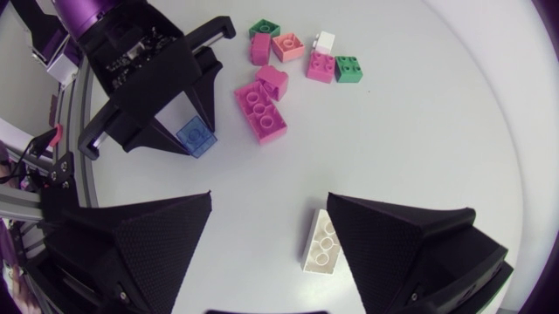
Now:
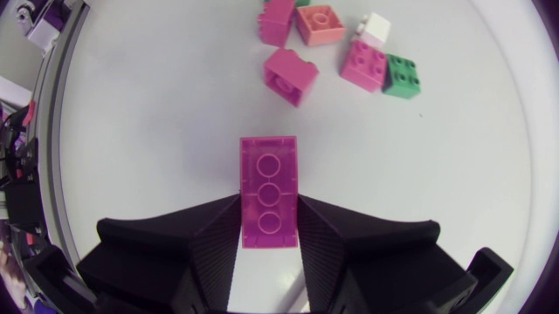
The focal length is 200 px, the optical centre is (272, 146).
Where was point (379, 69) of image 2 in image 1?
[330, 66]
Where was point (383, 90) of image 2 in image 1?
[337, 80]
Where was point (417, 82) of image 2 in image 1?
[358, 69]
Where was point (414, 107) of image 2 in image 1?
[363, 87]
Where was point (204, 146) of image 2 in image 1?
[226, 132]
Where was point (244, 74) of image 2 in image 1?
[244, 85]
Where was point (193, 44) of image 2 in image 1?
hidden
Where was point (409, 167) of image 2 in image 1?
[367, 125]
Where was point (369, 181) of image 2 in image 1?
[339, 138]
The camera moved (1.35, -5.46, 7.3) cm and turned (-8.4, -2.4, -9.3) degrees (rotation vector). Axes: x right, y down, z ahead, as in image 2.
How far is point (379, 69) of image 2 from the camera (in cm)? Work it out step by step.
Same point in image 1: (330, 66)
Lens distortion: too large to triangulate
Depth by eye ≈ 12.9 cm
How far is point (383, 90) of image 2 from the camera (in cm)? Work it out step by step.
Same point in image 1: (337, 80)
Lens distortion: too large to triangulate
Depth by eye ≈ 14.5 cm
